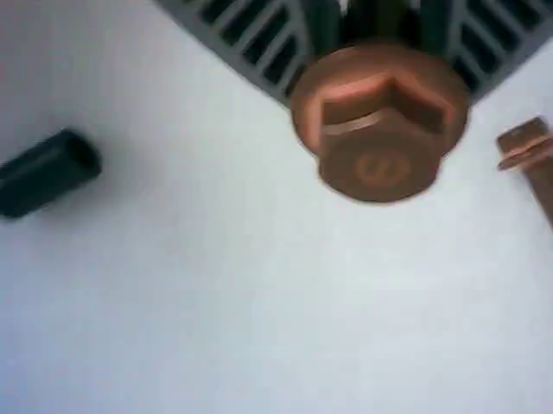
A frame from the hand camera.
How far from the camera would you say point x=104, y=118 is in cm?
23.6 centimeters
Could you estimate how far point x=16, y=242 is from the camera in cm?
22.4 centimeters
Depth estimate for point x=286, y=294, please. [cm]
25.2 centimeters
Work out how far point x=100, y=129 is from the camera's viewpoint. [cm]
23.5 centimeters
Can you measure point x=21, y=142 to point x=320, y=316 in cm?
20.8 centimeters
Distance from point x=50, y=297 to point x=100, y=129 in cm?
10.2 centimeters
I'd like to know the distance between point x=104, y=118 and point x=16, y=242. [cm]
8.7 centimeters
